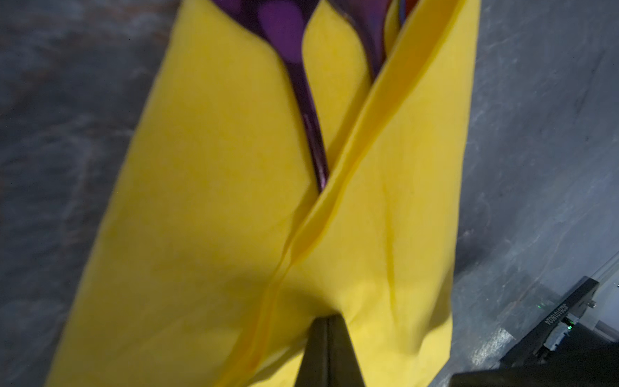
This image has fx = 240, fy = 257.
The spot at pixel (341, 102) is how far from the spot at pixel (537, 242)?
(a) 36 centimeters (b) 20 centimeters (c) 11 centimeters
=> b
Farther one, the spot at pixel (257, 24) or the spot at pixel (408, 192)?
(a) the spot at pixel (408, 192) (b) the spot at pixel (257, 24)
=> a
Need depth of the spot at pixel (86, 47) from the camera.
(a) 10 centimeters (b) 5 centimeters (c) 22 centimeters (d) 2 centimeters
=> b
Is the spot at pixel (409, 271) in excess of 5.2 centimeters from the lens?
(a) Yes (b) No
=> a
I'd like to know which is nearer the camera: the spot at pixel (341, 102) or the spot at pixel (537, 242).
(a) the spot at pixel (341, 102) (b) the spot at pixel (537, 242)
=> a
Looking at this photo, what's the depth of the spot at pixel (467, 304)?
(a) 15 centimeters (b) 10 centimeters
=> a
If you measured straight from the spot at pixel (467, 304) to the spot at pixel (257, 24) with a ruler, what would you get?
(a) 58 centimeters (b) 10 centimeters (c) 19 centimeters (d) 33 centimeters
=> c
